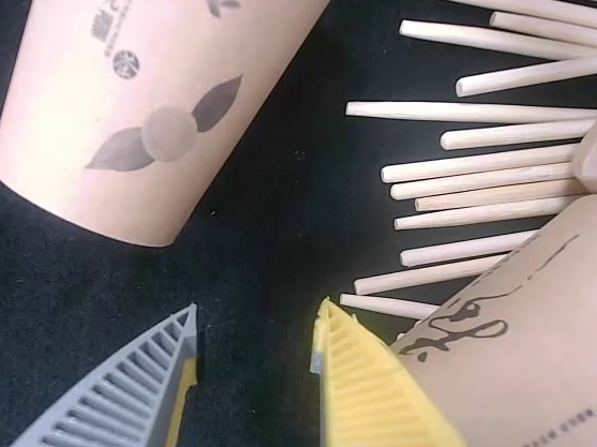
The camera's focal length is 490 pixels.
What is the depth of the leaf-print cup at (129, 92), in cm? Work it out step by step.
True size ≈ 5.6 cm
Opposite edges: (17, 62), (246, 125)
Size in the image = √((246 - 17)² + (125 - 62)²) = 238 px
Depth = focal length × true size / size in the image = 490 × 5.6 / 238 = 11.5 cm
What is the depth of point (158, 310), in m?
0.167
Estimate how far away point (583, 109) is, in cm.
15.9
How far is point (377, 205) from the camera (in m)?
0.164
